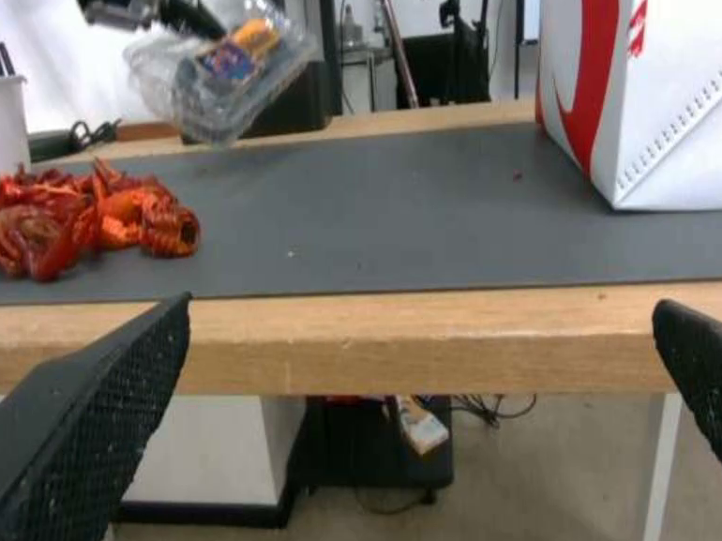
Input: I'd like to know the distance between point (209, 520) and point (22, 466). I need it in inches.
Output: about 52 in
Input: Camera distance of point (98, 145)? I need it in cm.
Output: about 83 cm
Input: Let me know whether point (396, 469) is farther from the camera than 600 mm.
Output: yes
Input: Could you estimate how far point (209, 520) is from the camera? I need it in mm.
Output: about 1243 mm
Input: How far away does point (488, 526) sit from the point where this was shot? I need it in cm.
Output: about 115 cm
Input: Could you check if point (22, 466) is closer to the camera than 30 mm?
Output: no
